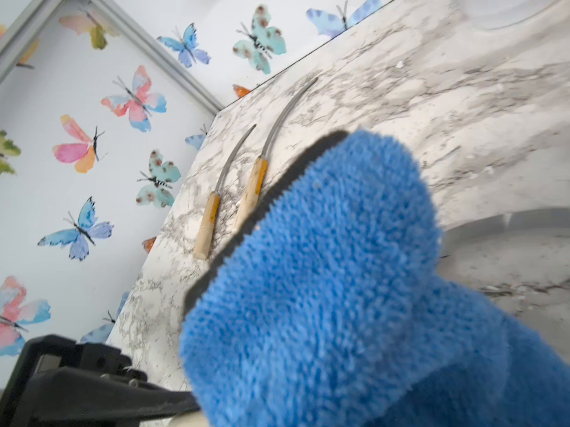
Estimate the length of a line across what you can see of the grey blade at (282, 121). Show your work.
Physical size ≈ 14.7 cm
Edge pixels: (260, 155), (307, 84)
Apparent size = √((307 − 260)² + (155 − 84)²) = 85 px
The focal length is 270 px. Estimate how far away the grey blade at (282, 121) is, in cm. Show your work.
Depth = focal length × physical size ÷ apparent size = 270 × 14.7 ÷ 85 = 46.7 cm
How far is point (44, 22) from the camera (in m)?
0.568
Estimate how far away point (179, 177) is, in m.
0.786
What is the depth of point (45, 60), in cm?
58.8
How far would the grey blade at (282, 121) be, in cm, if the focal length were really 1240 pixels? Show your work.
Depth = focal length × physical size ÷ apparent size = 1240 × 14.7 ÷ 85 = 214.4 cm
